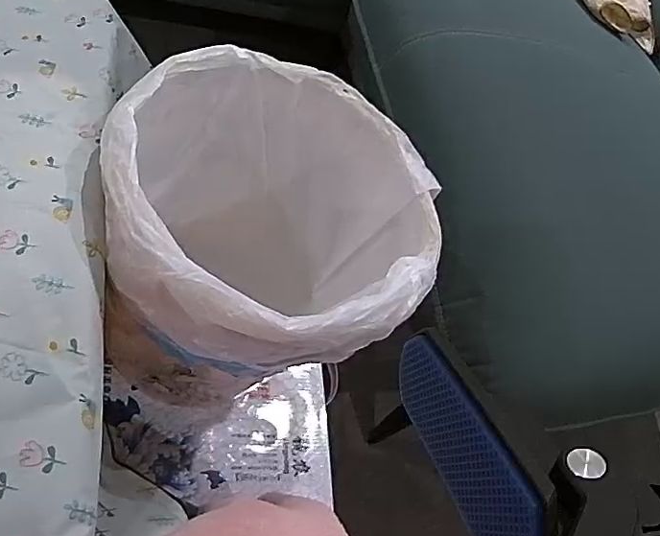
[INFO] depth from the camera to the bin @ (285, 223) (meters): 0.601
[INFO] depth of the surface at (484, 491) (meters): 0.092
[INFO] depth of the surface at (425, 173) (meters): 0.490
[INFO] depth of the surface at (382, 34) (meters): 0.844
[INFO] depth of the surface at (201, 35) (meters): 1.179
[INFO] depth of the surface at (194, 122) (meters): 0.492
